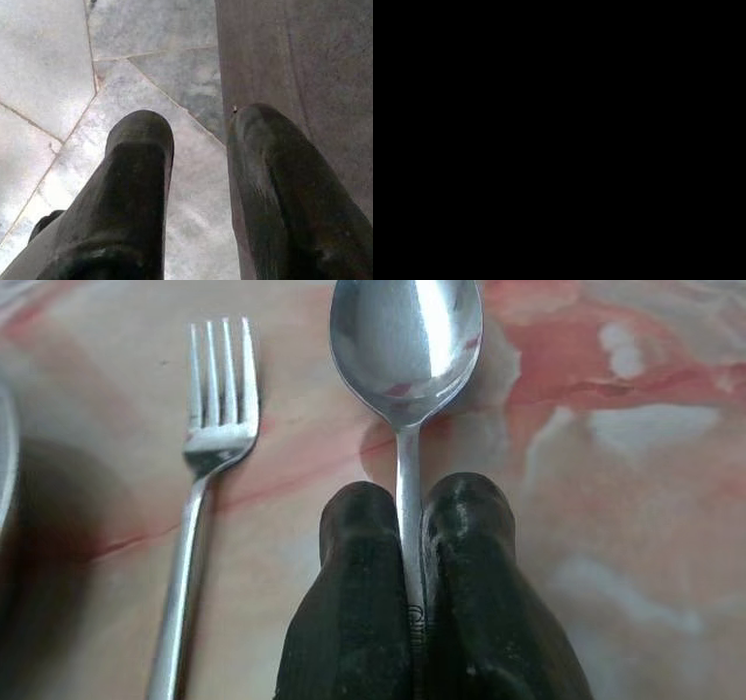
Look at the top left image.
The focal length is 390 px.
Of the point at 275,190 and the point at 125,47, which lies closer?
the point at 275,190

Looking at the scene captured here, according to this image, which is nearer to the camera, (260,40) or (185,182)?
(260,40)

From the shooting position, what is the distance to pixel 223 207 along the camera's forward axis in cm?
62.0

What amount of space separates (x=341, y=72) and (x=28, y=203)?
545 mm

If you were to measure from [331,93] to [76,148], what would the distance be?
479 mm

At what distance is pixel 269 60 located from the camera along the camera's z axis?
0.215m

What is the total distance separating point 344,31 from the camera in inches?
7.71

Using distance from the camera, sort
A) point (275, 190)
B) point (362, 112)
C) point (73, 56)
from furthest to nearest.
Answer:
point (73, 56), point (362, 112), point (275, 190)

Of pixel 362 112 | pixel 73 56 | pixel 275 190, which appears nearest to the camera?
pixel 275 190

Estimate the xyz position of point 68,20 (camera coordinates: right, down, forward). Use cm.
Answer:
(-17.3, -17.5, 58.6)

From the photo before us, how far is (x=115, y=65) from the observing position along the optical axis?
0.595 m

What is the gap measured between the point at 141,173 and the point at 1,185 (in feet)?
2.005

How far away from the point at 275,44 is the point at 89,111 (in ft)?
1.436

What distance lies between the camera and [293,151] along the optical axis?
0.073 metres

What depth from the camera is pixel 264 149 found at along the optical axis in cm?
7.6

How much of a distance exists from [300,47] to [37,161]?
50.4 centimetres

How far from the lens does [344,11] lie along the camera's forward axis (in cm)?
19.5

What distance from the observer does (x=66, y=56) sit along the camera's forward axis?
1.939 feet

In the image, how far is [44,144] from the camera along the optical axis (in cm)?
60.6

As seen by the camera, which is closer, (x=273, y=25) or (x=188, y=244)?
(x=273, y=25)

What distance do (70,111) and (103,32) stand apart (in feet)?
0.417

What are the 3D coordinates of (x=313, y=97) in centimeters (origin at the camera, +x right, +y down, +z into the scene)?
(6.5, -2.2, 20.1)

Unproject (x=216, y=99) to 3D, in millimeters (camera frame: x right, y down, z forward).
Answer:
(46, -62, 605)
